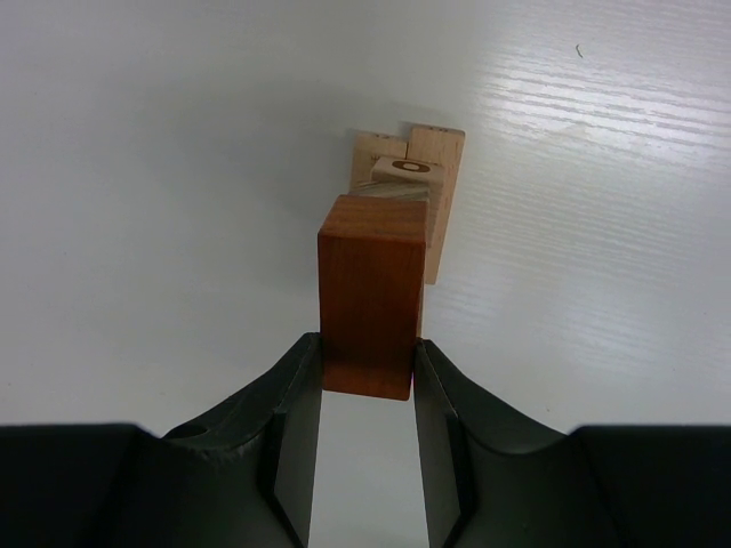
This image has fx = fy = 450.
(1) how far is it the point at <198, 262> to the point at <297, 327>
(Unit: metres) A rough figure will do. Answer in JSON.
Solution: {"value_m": 0.07}
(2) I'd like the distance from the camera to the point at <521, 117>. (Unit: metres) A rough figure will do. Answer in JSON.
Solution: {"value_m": 0.20}
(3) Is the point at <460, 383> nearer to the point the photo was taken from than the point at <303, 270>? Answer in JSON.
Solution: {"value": true}
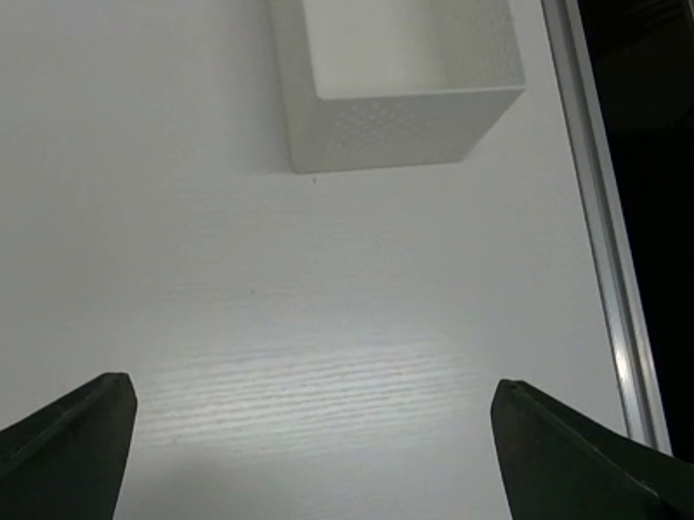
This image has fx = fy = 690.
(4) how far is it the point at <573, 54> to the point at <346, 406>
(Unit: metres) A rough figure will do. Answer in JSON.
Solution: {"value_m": 0.31}
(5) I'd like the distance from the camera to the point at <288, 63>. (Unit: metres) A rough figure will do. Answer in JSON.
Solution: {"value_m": 0.43}
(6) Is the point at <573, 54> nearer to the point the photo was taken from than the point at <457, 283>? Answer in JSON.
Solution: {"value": false}
